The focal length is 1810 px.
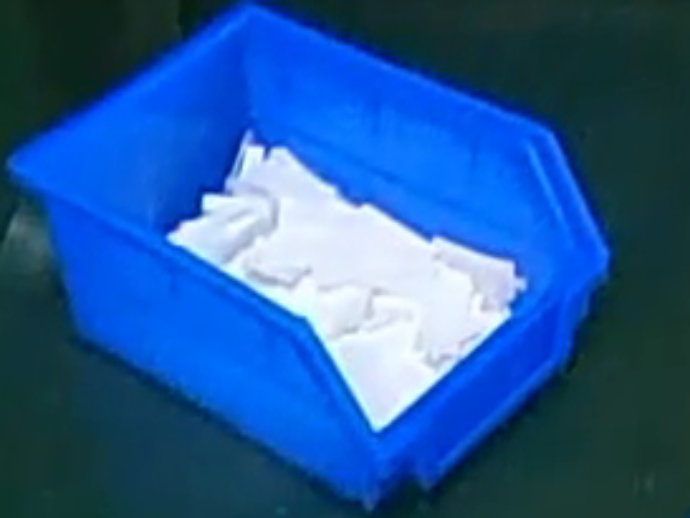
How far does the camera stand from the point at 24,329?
554 mm

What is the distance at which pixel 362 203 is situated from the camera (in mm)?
569

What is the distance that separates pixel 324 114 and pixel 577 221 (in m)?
0.095

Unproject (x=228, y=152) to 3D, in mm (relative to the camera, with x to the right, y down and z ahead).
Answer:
(-37, -34, 578)

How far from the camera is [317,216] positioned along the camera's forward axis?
0.566 meters

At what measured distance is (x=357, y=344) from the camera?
20.99 inches

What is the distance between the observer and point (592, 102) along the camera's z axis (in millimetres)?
774

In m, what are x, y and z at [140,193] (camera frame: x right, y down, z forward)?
(-0.064, -0.021, 0.565)

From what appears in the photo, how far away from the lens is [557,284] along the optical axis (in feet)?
1.712

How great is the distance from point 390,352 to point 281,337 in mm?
60

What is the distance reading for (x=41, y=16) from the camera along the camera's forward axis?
89.1cm

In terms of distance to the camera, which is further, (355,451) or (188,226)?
(188,226)

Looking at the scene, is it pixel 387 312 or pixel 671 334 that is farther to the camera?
pixel 671 334

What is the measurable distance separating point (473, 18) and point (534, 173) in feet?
0.803

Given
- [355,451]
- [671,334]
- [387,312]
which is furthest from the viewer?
[671,334]

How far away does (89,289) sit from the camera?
53.1 centimetres

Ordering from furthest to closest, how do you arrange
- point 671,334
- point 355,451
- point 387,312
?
point 671,334 → point 387,312 → point 355,451

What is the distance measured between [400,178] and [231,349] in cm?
9.2

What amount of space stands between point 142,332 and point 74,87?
0.445 metres

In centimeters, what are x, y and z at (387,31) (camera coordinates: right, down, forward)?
(1.7, -9.6, 77.2)

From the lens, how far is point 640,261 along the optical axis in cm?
83.3

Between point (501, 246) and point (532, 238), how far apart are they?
1.4 centimetres

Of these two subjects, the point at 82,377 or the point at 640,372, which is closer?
the point at 82,377
